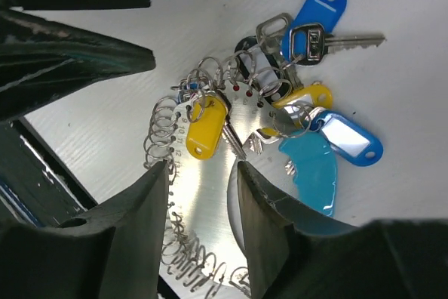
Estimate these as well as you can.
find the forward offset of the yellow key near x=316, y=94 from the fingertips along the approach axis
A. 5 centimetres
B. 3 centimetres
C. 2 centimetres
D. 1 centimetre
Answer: A.
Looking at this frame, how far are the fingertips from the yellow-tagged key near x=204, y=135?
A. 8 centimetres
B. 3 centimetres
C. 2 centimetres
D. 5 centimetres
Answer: D.
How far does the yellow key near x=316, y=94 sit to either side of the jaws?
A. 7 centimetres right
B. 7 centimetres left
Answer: A.
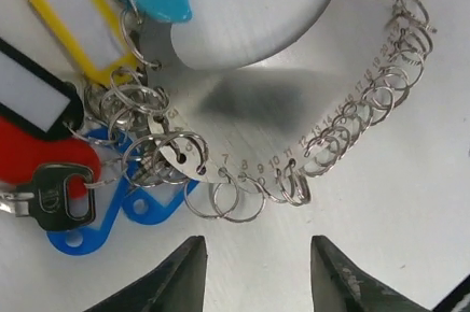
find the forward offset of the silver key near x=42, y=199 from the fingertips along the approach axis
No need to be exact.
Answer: 1 centimetre
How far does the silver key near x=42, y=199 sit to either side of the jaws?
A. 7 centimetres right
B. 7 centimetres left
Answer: B.
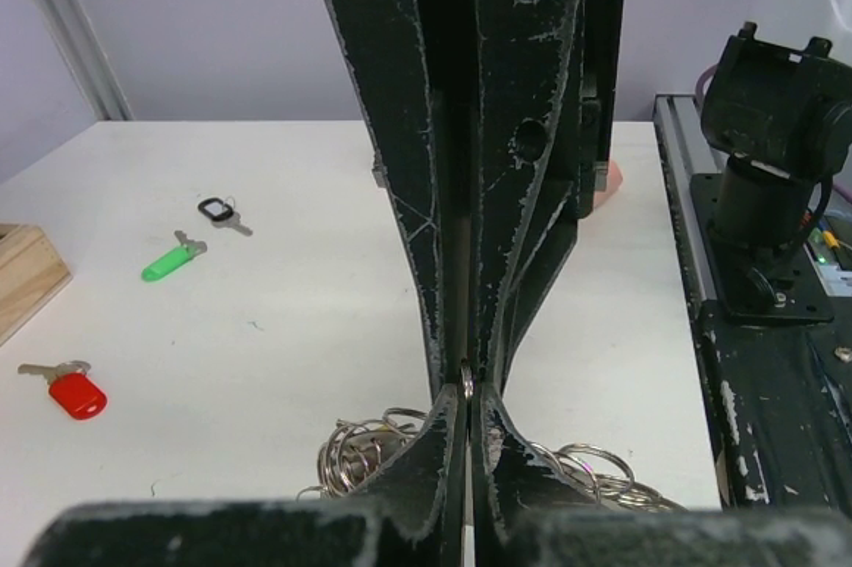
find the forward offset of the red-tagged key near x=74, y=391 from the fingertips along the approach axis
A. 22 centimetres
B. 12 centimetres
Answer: B.
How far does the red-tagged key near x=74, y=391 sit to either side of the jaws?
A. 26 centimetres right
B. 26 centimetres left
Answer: B.
